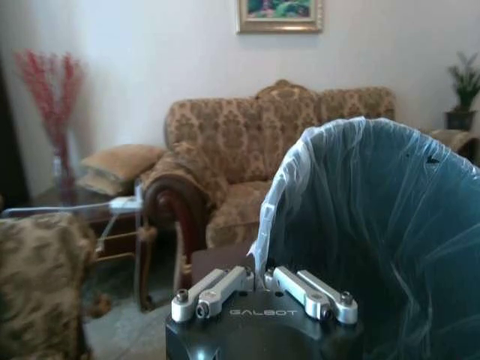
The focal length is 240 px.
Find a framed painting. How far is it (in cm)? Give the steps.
Position in the image: (257, 15)
Opposite edges: (237, 16), (322, 16)
Apparent size = 322 − 237 = 85 px
Physical size ≈ 81.5 cm
Depth = focal length × physical size / apparent size = 240 × 81.5 / 85 = 230.1 cm
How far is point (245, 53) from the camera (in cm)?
220.8
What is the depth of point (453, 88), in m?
2.742
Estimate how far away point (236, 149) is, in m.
1.957
